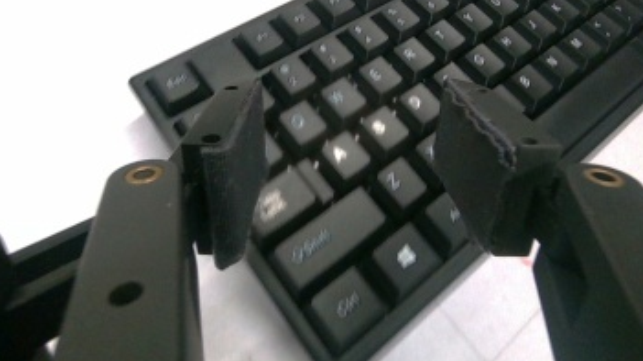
How do the keyboard at pixel <557, 13> and the Ctrl key at pixel <347, 306> compare, which is closer to the camera? the Ctrl key
How far should the jaws open to grab the Ctrl key at pixel <347, 306>? 20 mm
